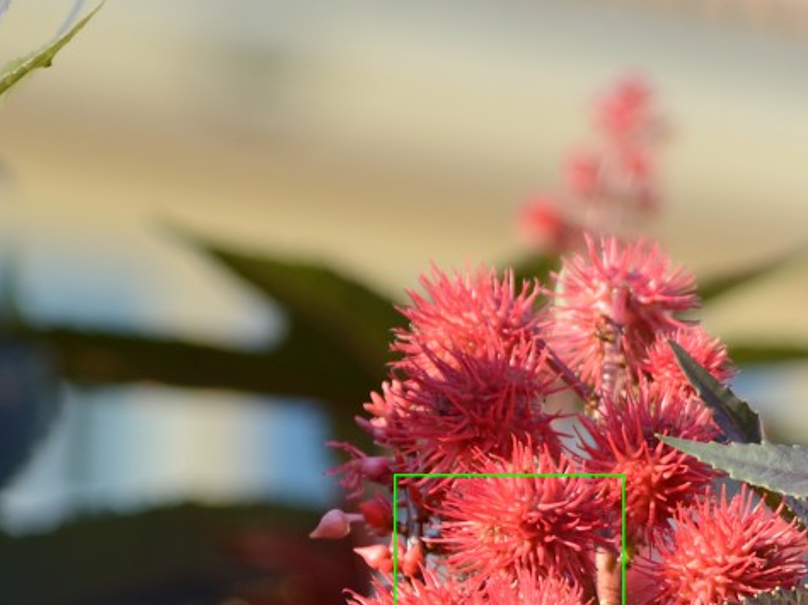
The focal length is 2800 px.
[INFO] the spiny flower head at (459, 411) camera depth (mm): 446
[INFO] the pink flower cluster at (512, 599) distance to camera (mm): 428
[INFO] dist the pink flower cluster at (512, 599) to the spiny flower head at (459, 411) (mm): 36
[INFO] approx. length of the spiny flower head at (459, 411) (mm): 29
